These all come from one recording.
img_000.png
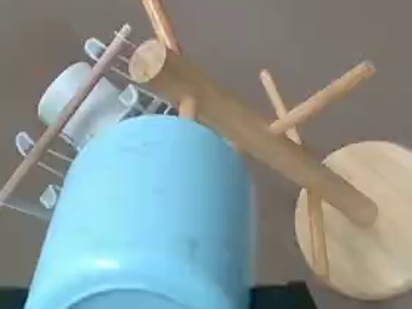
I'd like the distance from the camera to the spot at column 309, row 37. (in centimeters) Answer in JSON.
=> {"answer_cm": 66.8}
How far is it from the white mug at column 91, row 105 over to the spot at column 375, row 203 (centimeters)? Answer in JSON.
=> {"answer_cm": 31.1}
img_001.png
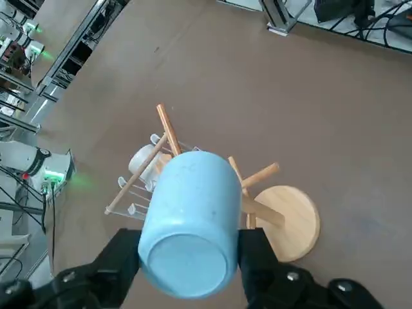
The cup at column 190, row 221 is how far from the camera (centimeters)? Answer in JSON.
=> {"answer_cm": 11.4}
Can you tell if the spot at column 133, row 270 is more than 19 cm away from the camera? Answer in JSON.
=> {"answer": false}
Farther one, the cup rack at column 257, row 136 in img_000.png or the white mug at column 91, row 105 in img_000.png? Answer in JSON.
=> {"answer": "white mug"}
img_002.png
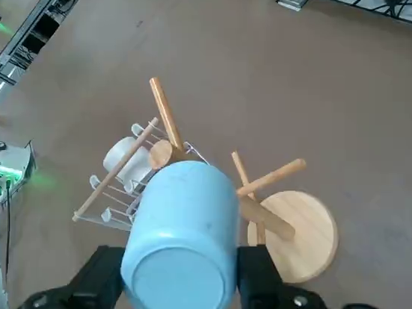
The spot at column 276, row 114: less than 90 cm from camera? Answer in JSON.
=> {"answer": true}
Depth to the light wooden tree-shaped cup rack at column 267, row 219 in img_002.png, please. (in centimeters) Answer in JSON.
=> {"answer_cm": 38.4}
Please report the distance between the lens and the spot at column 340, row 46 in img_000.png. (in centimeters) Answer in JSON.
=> {"answer_cm": 64.1}
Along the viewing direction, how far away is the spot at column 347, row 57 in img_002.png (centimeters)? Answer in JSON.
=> {"answer_cm": 56.5}
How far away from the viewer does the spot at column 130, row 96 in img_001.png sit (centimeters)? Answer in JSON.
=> {"answer_cm": 108.6}
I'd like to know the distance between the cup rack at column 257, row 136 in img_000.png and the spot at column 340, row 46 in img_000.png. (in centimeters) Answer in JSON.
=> {"answer_cm": 31.7}
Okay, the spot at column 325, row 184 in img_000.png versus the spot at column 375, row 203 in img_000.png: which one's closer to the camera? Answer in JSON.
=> {"answer": "spot at column 325, row 184 in img_000.png"}
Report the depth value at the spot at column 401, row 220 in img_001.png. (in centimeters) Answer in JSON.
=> {"answer_cm": 40.3}
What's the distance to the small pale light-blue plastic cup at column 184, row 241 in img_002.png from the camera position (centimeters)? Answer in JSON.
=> {"answer_cm": 11.2}
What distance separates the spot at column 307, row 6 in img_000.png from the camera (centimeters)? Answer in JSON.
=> {"answer_cm": 68.4}
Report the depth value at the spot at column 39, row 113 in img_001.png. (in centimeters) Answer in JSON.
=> {"answer_cm": 392.5}
